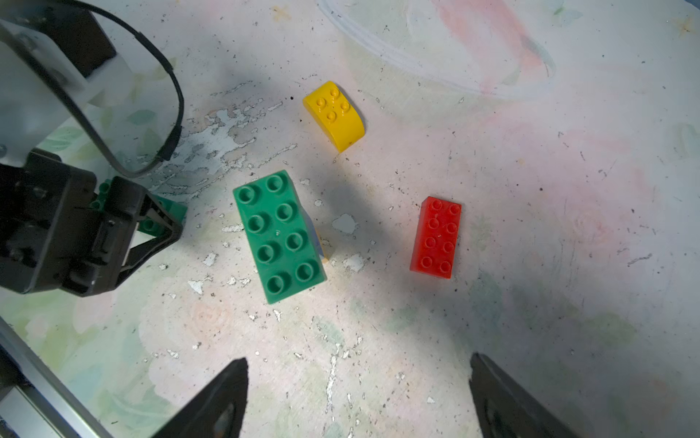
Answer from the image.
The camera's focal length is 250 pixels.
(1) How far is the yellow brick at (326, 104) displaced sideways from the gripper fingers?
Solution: 1.1 inches to the left or so.
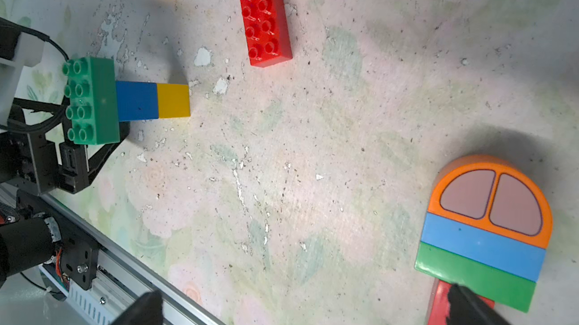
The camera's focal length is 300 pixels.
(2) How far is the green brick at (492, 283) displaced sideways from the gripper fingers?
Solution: 4.5 inches to the right or so.
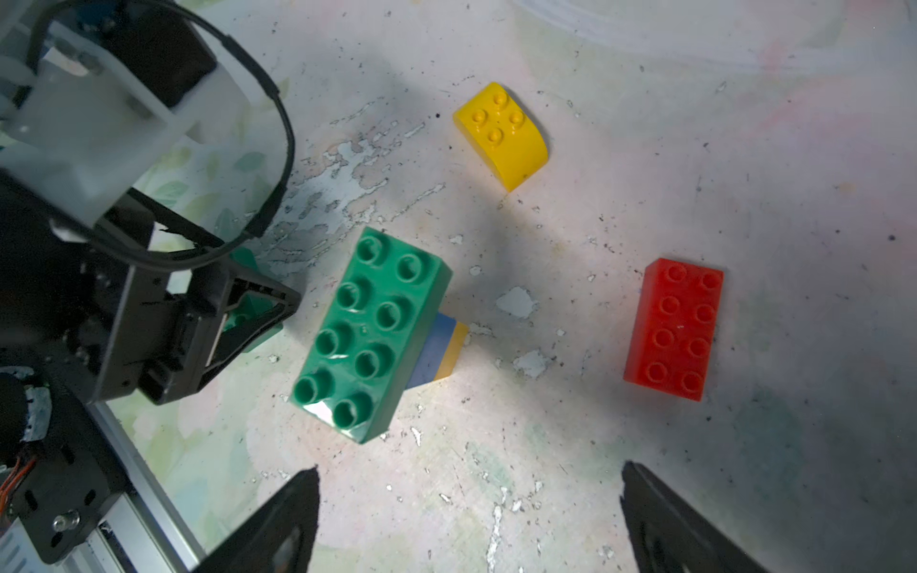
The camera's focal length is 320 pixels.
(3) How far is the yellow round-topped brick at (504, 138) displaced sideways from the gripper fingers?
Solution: 1.0 inches to the right or so.
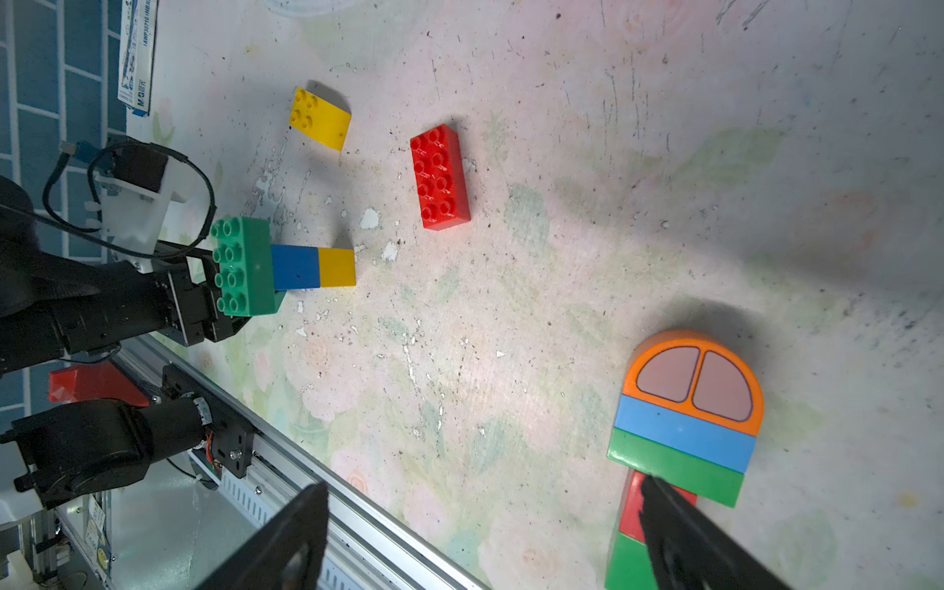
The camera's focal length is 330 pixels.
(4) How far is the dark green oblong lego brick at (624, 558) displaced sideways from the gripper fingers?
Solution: 3.4 inches to the right or so.
